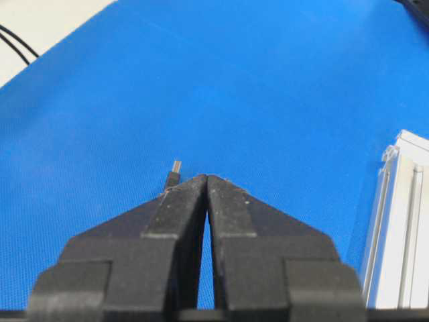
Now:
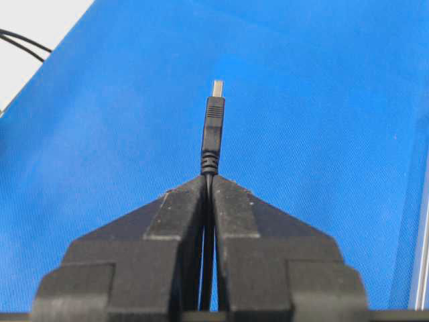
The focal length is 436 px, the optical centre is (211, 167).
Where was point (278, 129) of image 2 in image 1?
[242, 156]
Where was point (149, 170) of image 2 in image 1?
[116, 172]
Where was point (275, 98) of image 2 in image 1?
[242, 129]
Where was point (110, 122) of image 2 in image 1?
[85, 125]
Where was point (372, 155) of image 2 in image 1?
[325, 191]
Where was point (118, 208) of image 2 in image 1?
[80, 202]
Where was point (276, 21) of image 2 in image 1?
[250, 67]
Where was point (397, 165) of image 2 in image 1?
[347, 202]
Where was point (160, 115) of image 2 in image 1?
[134, 126]
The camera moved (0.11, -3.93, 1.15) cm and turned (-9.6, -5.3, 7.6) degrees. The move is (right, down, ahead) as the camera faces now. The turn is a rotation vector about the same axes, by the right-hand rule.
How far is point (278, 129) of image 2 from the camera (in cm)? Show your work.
Same point in image 1: (242, 156)
Lens distortion: small
With the camera's turn undone = (242, 156) rotated by (9.6, 5.3, -7.6) degrees = (277, 75)
Disparity in y = 75 - 129 = -54 px
Pixels from centre = 75 - 167 = -92 px
Depth = (focal length * move down - pixels from centre * move ahead) / disparity = (436 * (-3.93) - (-92) * 1.15) / (-54) = (-1713.48 - (-105.8)) / (-54) = -1607.68 / (-54) = 29.8 cm
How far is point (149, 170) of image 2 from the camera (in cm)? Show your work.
Same point in image 1: (116, 172)
Lens distortion: small
With the camera's turn undone = (116, 172) rotated by (9.6, 5.3, -7.6) degrees = (153, 109)
Disparity in y = 109 - 170 = -61 px
Pixels from centre = 109 - 167 = -58 px
Depth = (focal length * move down - pixels from centre * move ahead) / disparity = (436 * (-3.93) - (-58) * 1.15) / (-61) = (-1713.48 - (-66.7)) / (-61) = -1646.78 / (-61) = 27.0 cm
